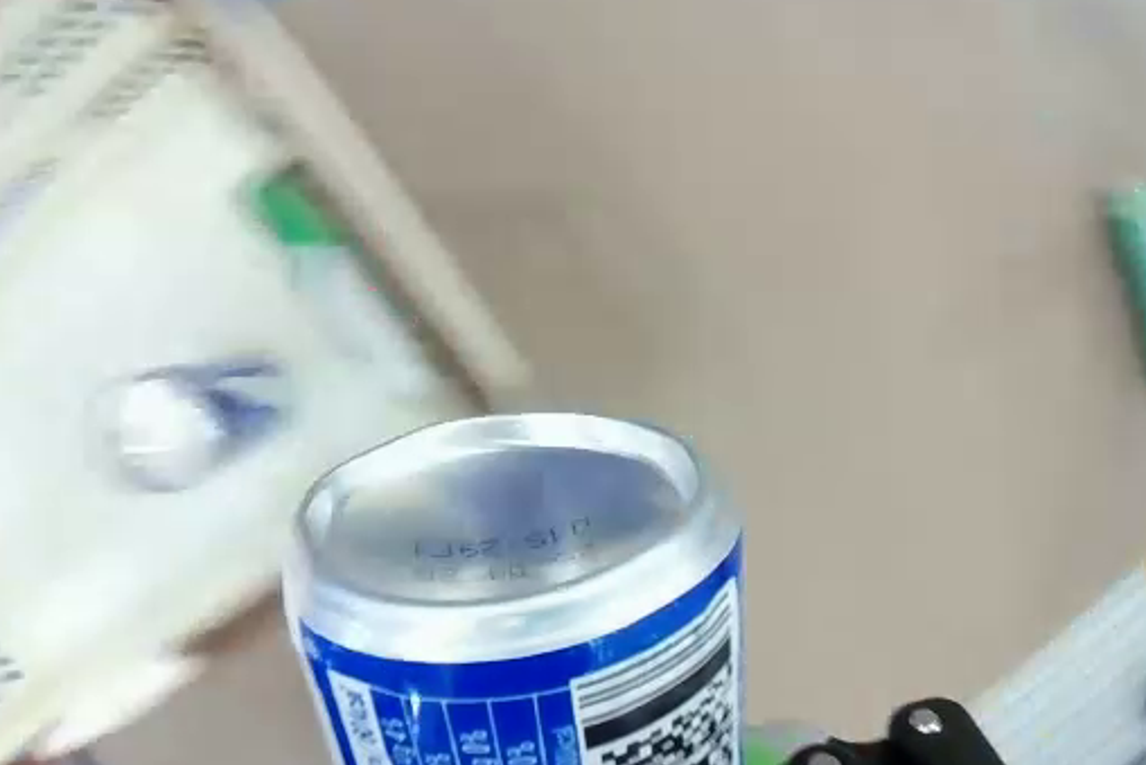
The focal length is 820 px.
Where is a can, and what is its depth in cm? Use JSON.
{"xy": [192, 416], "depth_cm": 44.3}
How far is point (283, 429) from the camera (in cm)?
44.4
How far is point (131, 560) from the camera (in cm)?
46.3
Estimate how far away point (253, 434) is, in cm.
44.5
